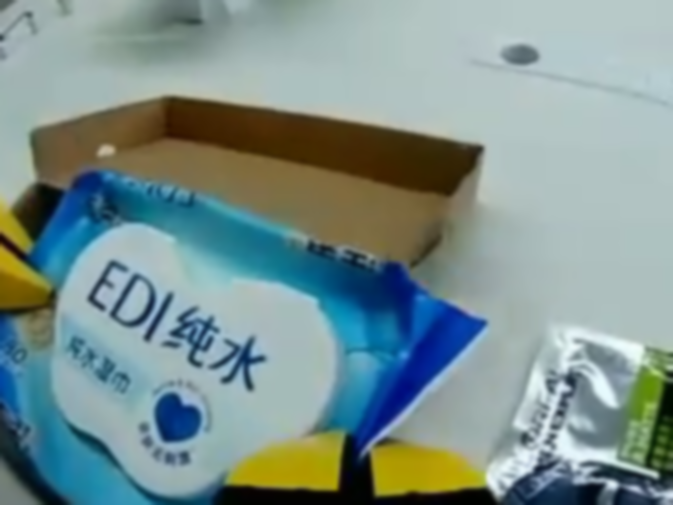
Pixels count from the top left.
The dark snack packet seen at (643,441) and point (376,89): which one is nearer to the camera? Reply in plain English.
Closer: the dark snack packet seen at (643,441)
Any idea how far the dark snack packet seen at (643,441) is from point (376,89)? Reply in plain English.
They're about 38.5 centimeters apart.
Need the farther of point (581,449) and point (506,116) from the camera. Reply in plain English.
Point (506,116) is deeper.
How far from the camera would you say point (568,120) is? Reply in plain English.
39.2 centimeters, roughly.
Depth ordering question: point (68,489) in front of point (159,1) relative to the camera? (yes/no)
Yes
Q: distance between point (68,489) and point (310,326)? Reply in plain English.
~9.9 centimeters
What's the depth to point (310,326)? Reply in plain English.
Roughly 13.7 centimeters.
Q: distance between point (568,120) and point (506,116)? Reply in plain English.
My estimate is 5.6 centimeters.
